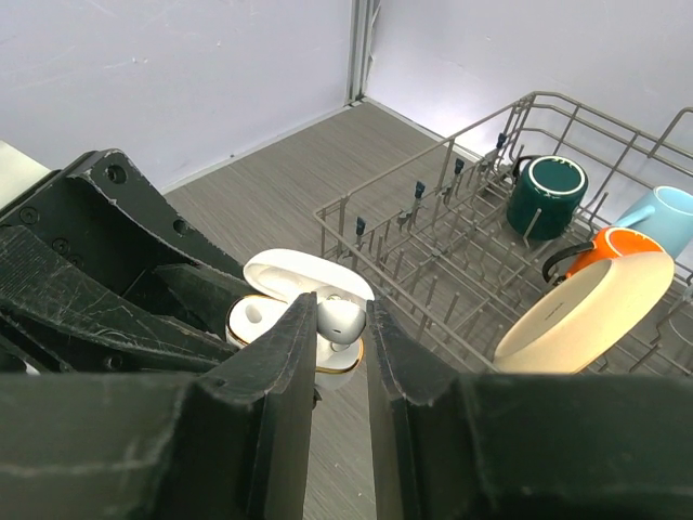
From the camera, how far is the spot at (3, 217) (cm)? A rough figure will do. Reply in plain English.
Relative to the camera, the spot at (3, 217) sits at a depth of 14 centimetres.
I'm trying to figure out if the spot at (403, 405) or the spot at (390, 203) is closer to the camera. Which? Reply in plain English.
Measured from the camera, the closer of the spot at (403, 405) and the spot at (390, 203) is the spot at (403, 405).
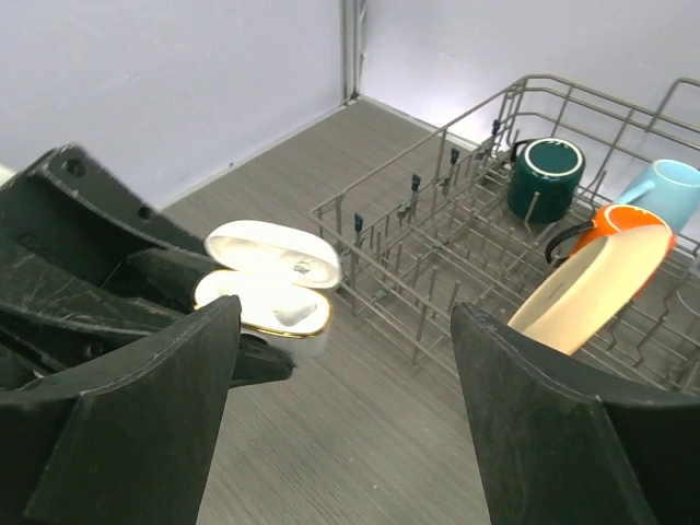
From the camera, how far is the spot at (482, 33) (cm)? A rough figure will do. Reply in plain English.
Relative to the camera, the spot at (482, 33) sits at a depth of 67 centimetres.
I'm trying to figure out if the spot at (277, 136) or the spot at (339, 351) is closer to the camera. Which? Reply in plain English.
Measured from the camera, the closer of the spot at (277, 136) and the spot at (339, 351) is the spot at (339, 351).
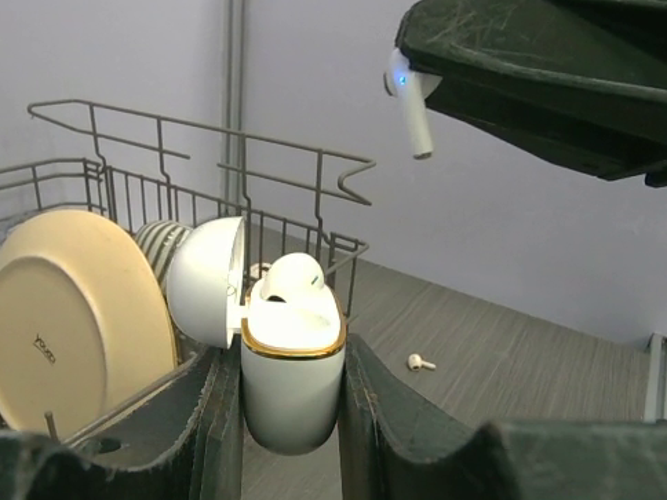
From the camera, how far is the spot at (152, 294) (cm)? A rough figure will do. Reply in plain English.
Relative to the camera, the spot at (152, 294) sits at a depth of 32 centimetres.
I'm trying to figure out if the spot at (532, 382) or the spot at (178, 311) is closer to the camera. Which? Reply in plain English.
Measured from the camera, the closer of the spot at (532, 382) and the spot at (178, 311) is the spot at (178, 311).
